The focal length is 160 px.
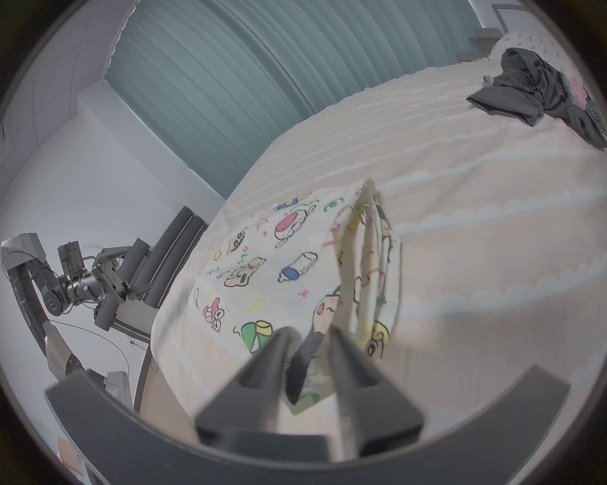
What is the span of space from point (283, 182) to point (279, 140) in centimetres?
80.4

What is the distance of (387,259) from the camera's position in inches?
4.95

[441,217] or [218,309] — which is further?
[218,309]

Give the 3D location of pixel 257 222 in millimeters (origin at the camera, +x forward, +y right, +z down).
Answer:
(217, -62, -29)

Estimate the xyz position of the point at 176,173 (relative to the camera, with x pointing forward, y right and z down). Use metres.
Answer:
(1.623, -1.573, -0.867)

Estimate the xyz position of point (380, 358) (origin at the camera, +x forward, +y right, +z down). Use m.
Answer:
(0.091, 0.053, 0.080)

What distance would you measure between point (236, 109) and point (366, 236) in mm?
1758

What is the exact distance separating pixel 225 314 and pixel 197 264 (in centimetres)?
36.7

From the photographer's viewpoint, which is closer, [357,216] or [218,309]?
[357,216]

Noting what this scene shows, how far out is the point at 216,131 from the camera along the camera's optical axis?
1.379 meters

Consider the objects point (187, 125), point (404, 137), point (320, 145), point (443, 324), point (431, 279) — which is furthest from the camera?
point (187, 125)

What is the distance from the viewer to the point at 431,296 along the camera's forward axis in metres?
0.097

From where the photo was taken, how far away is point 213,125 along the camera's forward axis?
1.315m

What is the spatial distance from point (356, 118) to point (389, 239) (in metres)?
0.488

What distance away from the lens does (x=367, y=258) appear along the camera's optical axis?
0.383 feet

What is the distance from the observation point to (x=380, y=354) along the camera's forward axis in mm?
91

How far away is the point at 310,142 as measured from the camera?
0.507m

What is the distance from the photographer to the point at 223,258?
222 mm

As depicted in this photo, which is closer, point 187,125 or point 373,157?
point 373,157

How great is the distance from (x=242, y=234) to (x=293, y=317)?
162mm

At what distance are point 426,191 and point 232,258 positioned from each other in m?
0.251

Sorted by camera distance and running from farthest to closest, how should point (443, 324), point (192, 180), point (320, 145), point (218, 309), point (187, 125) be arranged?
point (192, 180)
point (187, 125)
point (320, 145)
point (218, 309)
point (443, 324)

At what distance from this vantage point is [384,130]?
27.8 centimetres
